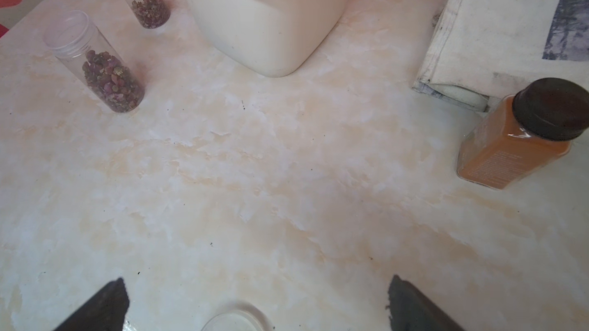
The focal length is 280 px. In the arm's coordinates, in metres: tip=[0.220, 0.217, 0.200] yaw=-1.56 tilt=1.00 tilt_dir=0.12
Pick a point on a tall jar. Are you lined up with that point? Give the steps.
Tall jar: at (74, 39)
Spot straight below the gripper: (291, 308)
Gap right in the image ~ -0.211 m
Gap up in the image ~ 0.233 m
Image right, in the arm's axes = (cos(yaw), sin(yaw)) = (cos(-1.56), sin(-1.56)) = (0.011, -1.000)
Image up, in the arm's axes = (-sin(yaw), cos(yaw)) = (1.000, 0.011)
Move = gap right * image right + gap up * image up = -0.211 * (0.011, -1.000) + 0.233 * (1.000, 0.011) = (0.231, 0.214) m
Goal = tip + move = (0.220, 0.217) + (0.231, 0.214) = (0.451, 0.431) m
Length of the move = sqrt(0.231**2 + 0.214**2) = 0.315 m
Lined up (within 0.02 m)? 0.315 >= 0.02, so no
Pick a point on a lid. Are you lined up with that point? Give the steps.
Lid: at (555, 109)
Spot straight below the gripper: (291, 308)
Gap right in the image ~ 0.197 m
Gap up in the image ~ 0.112 m
Image right, in the arm's axes = (cos(yaw), sin(yaw)) = (cos(-1.56), sin(-1.56)) = (0.011, -1.000)
Image up, in the arm's axes = (-sin(yaw), cos(yaw)) = (1.000, 0.011)
Move = gap right * image right + gap up * image up = 0.197 * (0.011, -1.000) + 0.112 * (1.000, 0.011) = (0.114, -0.196) m
Goal = tip + move = (0.220, 0.217) + (0.114, -0.196) = (0.334, 0.021) m
Length of the move = sqrt(0.114**2 + (-0.196)**2) = 0.227 m
Lined up (within 0.02 m)? 0.227 >= 0.02, so no
